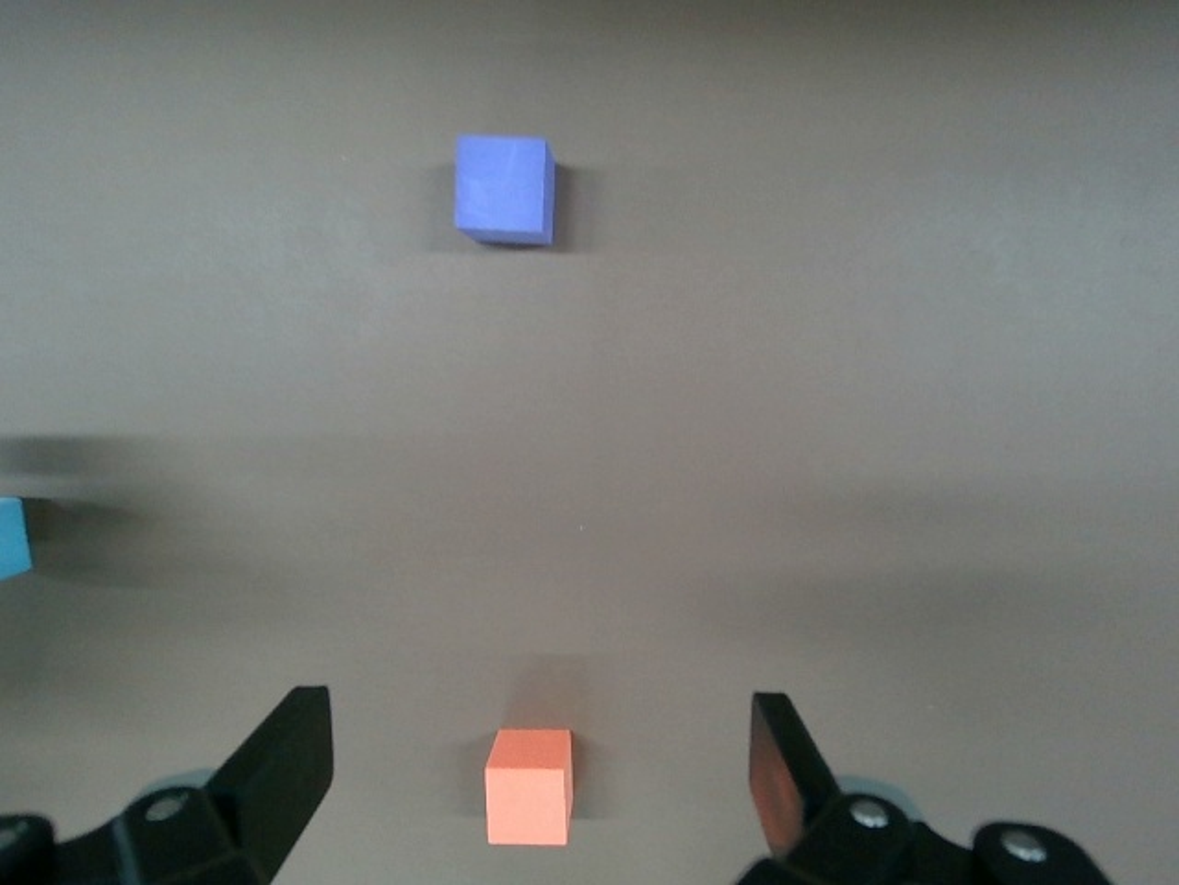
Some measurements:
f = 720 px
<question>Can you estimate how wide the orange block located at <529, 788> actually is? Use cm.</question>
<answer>6.7 centimeters</answer>
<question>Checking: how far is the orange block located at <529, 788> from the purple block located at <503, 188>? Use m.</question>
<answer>0.434 meters</answer>
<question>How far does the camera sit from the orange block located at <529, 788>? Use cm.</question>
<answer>53.7 centimeters</answer>
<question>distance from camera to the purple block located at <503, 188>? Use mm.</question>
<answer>469 millimeters</answer>
